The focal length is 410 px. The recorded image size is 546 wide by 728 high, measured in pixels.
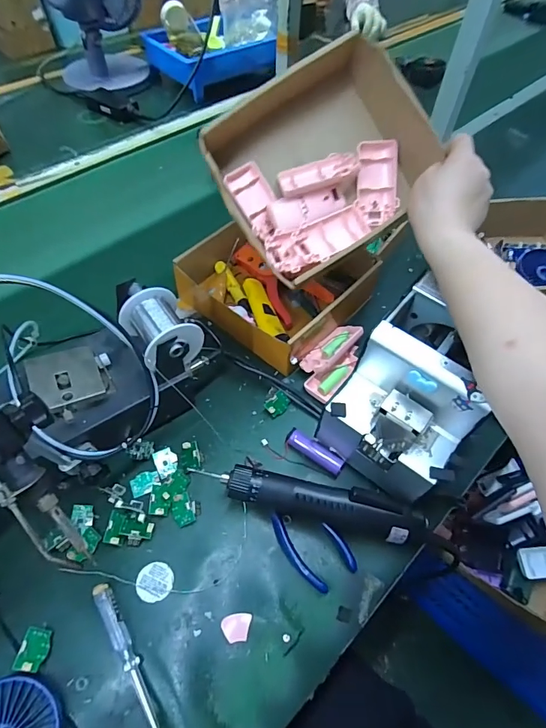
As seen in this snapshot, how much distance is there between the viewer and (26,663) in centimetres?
34.2

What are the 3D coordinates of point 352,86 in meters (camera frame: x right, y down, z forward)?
(0.092, -0.323, 0.474)

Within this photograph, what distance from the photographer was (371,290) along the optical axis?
0.588m

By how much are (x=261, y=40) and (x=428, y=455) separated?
40.09 inches

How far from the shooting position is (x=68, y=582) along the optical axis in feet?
1.273

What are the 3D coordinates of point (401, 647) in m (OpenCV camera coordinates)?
(0.308, 0.684, 0.981)

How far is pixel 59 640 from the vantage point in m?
0.365

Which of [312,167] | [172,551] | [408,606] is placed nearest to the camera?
[172,551]

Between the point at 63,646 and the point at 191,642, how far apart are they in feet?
0.371

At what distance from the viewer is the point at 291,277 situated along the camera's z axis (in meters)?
0.463

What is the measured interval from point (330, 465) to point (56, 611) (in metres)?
0.299

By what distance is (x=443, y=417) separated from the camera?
0.406 metres

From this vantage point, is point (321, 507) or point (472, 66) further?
point (472, 66)

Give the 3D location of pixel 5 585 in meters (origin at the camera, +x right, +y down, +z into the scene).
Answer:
(-0.256, 0.212, 0.389)

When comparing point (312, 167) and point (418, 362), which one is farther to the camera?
point (312, 167)

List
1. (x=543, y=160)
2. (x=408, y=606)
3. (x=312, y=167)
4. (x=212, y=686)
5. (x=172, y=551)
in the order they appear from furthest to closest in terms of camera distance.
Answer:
1. (x=543, y=160)
2. (x=408, y=606)
3. (x=312, y=167)
4. (x=172, y=551)
5. (x=212, y=686)

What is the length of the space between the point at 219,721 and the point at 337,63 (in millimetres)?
650

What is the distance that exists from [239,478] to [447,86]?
76.9 centimetres

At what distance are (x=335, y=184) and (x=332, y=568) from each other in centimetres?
42.5

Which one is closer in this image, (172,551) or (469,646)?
(172,551)

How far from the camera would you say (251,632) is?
37.3cm

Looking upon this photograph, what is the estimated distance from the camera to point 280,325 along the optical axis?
542 millimetres

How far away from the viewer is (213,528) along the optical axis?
1.389ft
